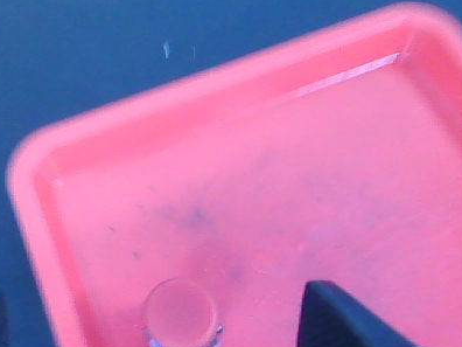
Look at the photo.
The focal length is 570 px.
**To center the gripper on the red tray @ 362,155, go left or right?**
right

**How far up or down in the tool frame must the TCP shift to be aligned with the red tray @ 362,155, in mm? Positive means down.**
66

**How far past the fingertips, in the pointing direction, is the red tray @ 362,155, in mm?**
287

